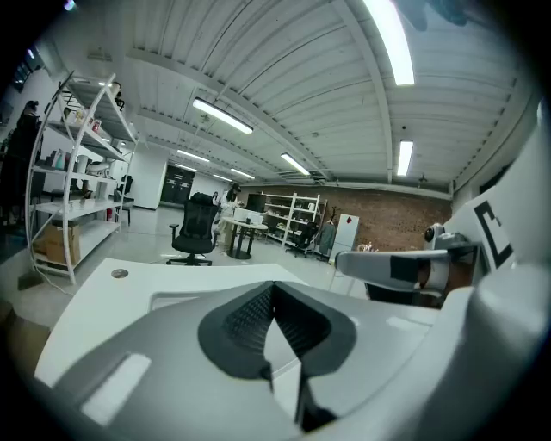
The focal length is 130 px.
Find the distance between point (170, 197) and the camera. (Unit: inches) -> 124.1 inches
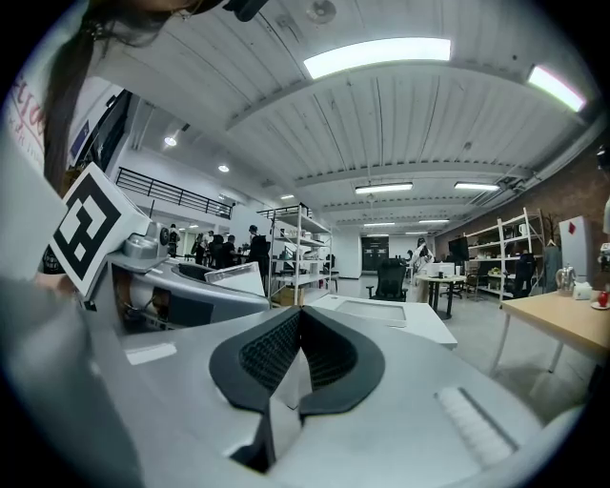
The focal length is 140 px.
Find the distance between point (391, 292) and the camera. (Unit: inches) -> 61.3 inches
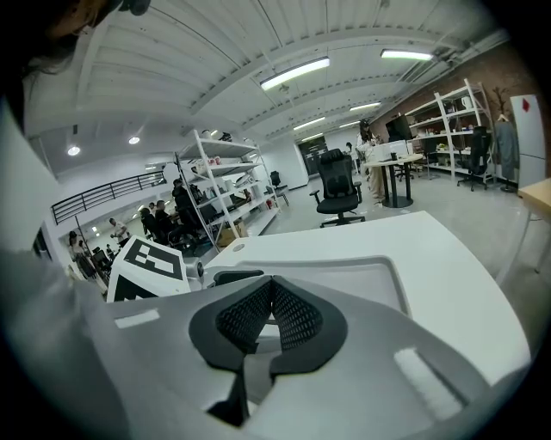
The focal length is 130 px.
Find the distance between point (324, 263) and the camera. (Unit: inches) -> 7.4 inches
